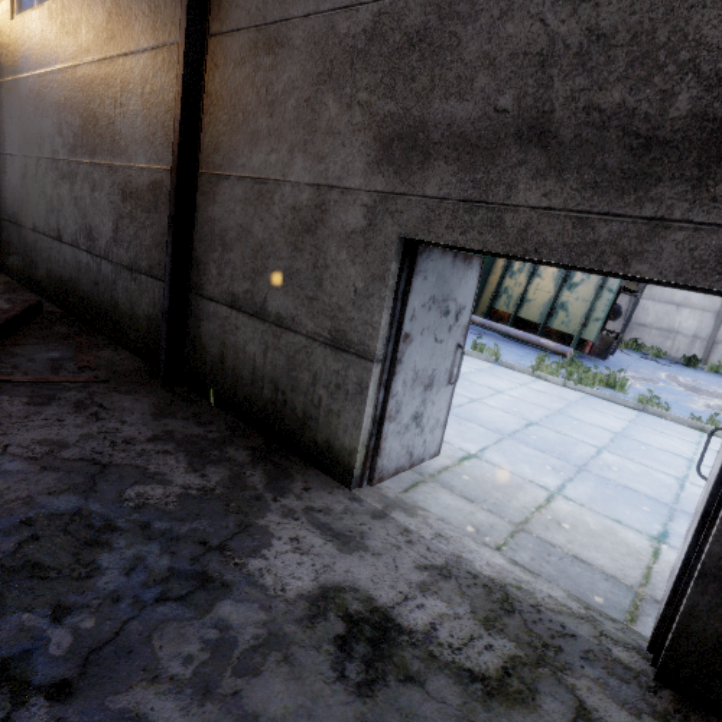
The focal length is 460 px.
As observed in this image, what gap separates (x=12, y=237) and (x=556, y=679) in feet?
38.9

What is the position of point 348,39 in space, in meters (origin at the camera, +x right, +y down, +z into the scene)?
(-0.09, -2.53, 3.65)

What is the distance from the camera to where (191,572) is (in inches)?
113

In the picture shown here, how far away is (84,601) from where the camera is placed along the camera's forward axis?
2.55 metres

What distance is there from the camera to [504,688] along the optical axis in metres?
2.42

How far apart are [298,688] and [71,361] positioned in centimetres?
527

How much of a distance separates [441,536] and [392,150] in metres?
3.00

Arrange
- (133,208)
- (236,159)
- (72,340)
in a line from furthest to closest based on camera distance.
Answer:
(72,340) > (133,208) > (236,159)

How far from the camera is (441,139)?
3207mm

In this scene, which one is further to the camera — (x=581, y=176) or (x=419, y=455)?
(x=419, y=455)

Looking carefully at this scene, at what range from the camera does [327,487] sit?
407cm

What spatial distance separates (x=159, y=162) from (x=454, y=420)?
16.6 ft

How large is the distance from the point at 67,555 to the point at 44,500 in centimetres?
67

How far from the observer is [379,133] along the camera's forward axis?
3.54 m

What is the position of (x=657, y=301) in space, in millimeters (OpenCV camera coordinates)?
(10845, -2186, 16554)

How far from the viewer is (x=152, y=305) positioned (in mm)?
6140

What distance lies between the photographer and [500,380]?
916 centimetres

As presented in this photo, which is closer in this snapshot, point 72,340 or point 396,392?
point 396,392

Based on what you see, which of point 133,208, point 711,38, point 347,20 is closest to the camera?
point 711,38

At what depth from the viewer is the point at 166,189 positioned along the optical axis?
5.64 meters

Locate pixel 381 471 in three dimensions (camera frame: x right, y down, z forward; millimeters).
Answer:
(198, 1016, 4243)

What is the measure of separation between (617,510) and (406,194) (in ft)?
12.7
